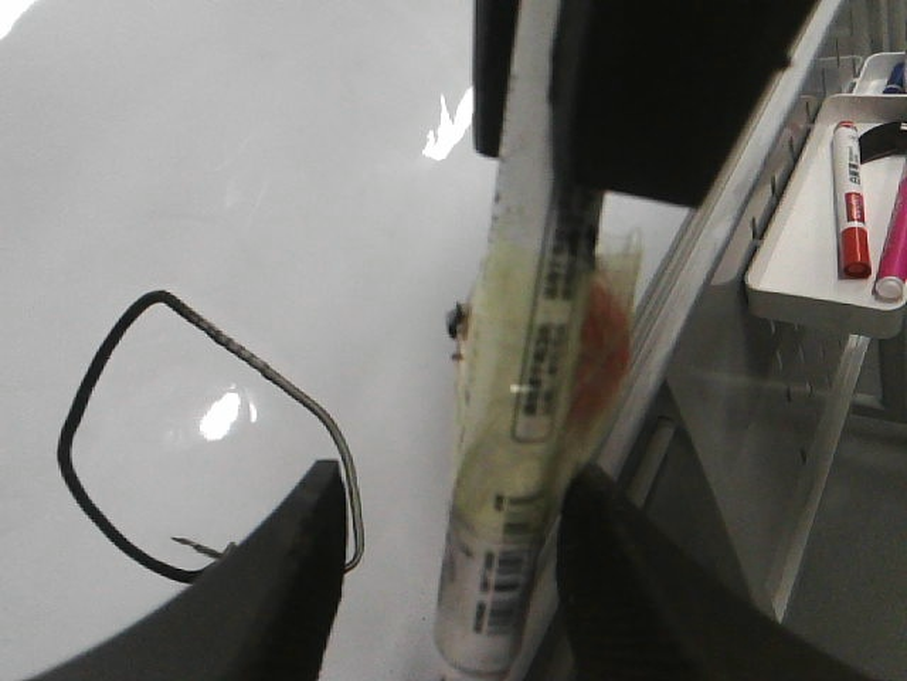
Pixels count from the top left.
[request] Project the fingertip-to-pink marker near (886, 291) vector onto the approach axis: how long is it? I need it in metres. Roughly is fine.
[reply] 0.28 metres
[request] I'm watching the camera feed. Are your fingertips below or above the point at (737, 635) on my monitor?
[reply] above
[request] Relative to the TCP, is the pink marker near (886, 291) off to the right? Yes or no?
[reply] yes
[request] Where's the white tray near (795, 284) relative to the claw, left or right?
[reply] right
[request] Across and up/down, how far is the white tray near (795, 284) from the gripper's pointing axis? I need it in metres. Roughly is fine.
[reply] 0.21 metres right and 0.06 metres down
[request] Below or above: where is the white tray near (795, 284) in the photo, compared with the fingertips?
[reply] above
